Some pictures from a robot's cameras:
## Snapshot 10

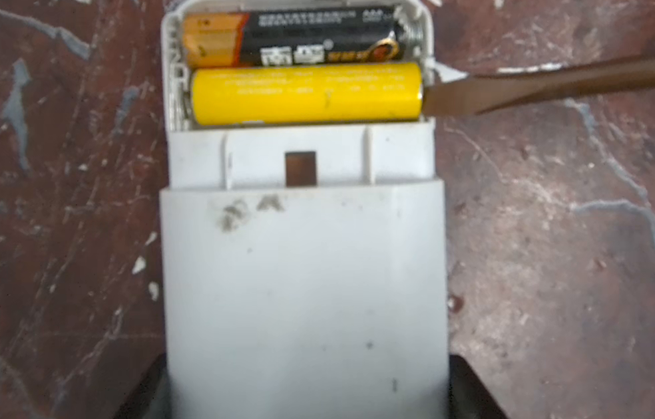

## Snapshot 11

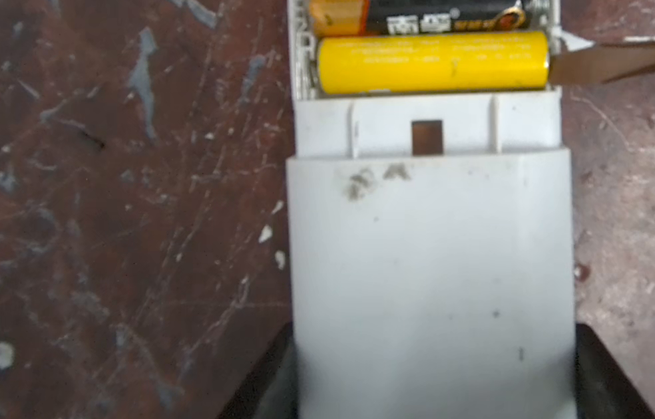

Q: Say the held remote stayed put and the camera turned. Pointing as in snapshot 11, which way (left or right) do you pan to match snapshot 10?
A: right
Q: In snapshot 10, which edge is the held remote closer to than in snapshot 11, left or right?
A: left
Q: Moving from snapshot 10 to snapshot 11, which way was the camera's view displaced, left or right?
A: left
